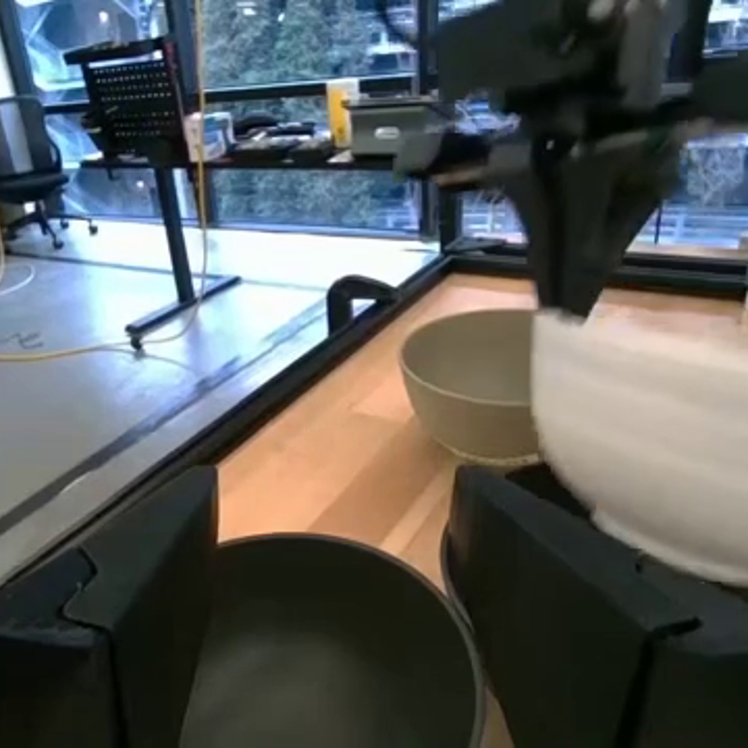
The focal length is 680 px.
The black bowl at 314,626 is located 0.22m from the end effector's fingertips.
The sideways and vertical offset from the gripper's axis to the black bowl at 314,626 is 0.01m right and 0.15m down.
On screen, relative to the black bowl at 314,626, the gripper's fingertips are higher.
